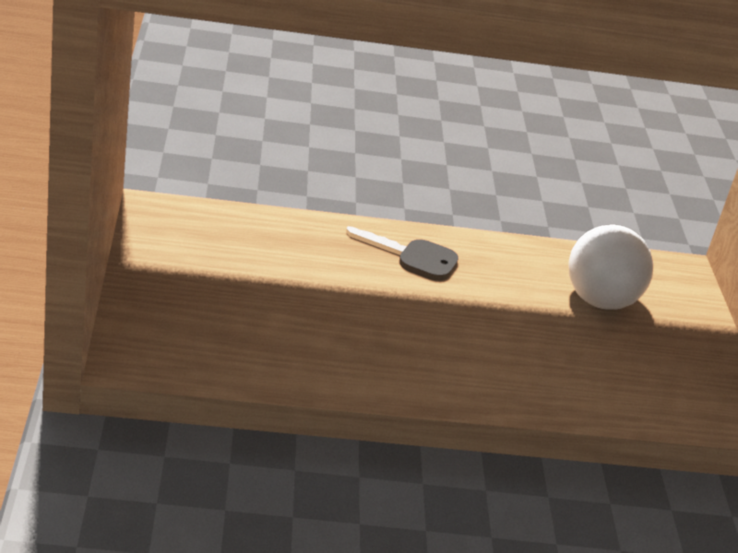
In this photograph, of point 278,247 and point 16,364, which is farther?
point 16,364

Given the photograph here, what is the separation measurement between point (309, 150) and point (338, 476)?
0.267 m

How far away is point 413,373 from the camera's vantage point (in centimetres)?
60.2

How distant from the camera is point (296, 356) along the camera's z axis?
1.965 ft

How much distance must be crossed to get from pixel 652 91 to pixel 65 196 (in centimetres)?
51.9

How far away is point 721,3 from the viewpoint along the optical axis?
51.7 cm

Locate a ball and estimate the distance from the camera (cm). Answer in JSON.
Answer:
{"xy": [611, 267], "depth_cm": 64.0}

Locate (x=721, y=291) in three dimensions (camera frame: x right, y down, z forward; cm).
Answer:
(18.1, 0.8, 69.6)

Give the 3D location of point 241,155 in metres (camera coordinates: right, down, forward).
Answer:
(-0.072, -0.068, 0.763)

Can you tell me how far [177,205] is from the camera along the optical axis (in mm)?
683

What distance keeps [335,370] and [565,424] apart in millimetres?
103

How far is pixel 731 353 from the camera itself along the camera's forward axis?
653mm

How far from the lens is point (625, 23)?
1.595 ft

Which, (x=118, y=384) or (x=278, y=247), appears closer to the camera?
(x=118, y=384)

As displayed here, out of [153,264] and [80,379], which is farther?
[153,264]

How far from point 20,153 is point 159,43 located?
140.8 centimetres

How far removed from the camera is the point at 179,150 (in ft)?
2.481

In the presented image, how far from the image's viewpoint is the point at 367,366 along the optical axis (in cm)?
60.1
